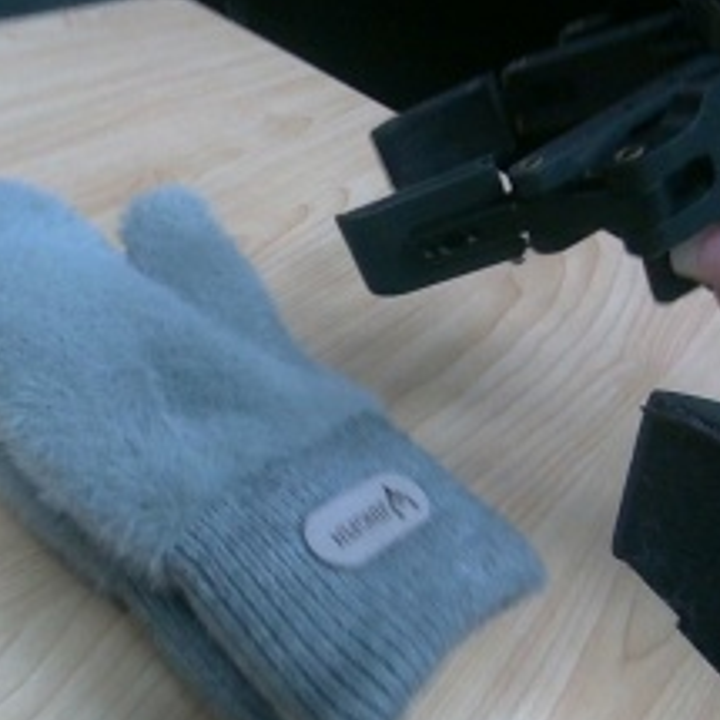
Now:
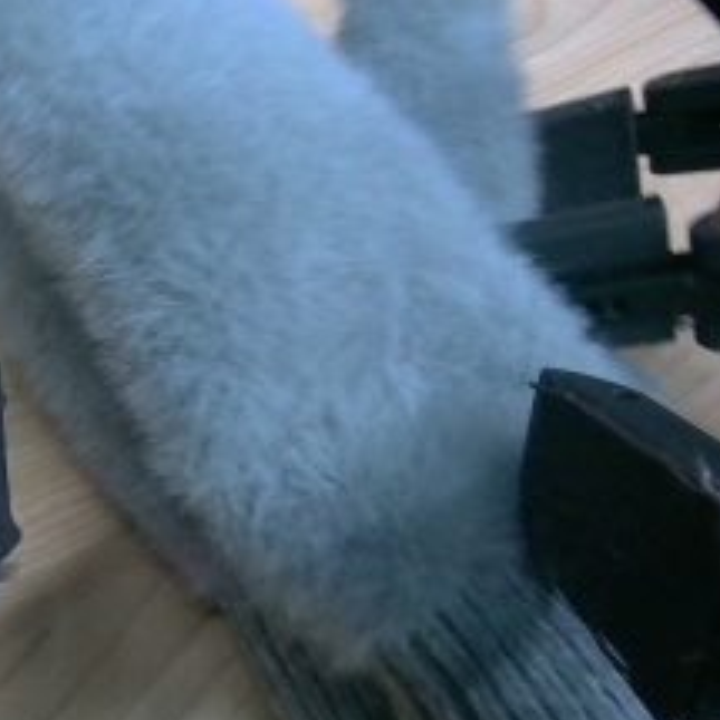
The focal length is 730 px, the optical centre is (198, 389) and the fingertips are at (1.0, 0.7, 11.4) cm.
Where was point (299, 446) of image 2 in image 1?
[114, 465]
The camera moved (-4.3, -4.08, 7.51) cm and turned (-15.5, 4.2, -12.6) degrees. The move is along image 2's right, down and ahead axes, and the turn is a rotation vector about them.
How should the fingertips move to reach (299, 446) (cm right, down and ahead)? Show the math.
In image 1: (114, 465)
Lens distortion: small
With the camera's turn undone = (114, 465) rotated by (15.5, -4.2, 12.6) degrees = (65, 240)
Disparity in x = 65 - 299 = -234 px
Pixels from centre = 65 - 198 = -133 px
Depth = (focal length * move right - pixels from centre * move ahead) / disparity = (730 * (-4.3) - (-133) * 7.51) / (-234) = (-3139 - (-998.83)) / (-234) = -2140.17 / (-234) = 9.1 cm
Right of the camera = (x - centre x) * depth / focal length = (299 - 198) * 9.1 / 730 = 1.3 cm
Down from the camera = (y - centre y) * depth / focal length = (446 - 389) * 9.1 / 730 = 0.7 cm
Offset = (right, down, depth) - fingertips = (1.3, 0.7, 9.1) - (1.0, 0.7, 11.4) = (0.3, 0.0, -2.3) cm
Is that point where the fingertips would close? yes
